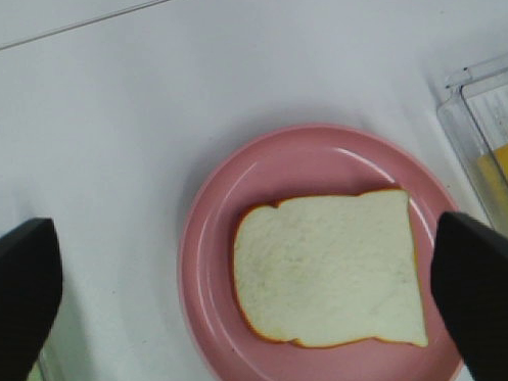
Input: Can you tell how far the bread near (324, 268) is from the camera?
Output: About 35 cm
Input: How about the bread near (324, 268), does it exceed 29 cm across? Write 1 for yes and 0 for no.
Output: 0
